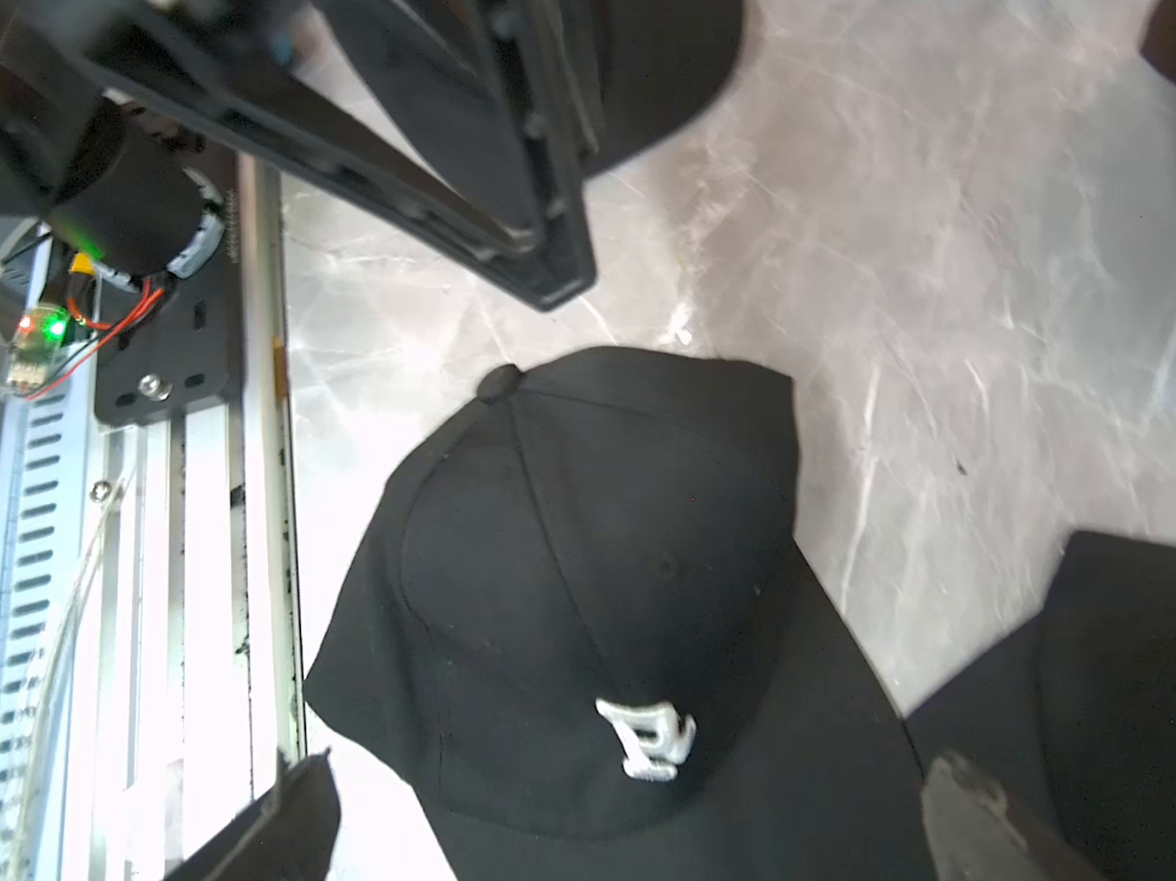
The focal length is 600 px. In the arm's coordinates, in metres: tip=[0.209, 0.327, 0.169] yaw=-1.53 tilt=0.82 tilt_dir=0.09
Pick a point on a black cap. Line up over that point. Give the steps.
Black cap: at (592, 657)
Spot straight below the gripper: (649, 743)
Gap right in the image ≈ -0.015 m
Gap up in the image ≈ 0.022 m
Image right, in the arm's axes = (cos(yaw), sin(yaw)) = (cos(-1.53), sin(-1.53)) = (0.041, -0.999)
Image up, in the arm's axes = (-sin(yaw), cos(yaw)) = (0.999, 0.041)
Move = gap right * image right + gap up * image up = -0.015 * (0.041, -0.999) + 0.022 * (0.999, 0.041) = (0.021, 0.016) m
Goal = tip + move = (0.209, 0.327) + (0.021, 0.016) = (0.230, 0.343) m
Length of the move = sqrt(0.021^2 + 0.016^2) = 0.026 m
Lined up before the move (within 0.02 m)? 0.026 >= 0.02, so no
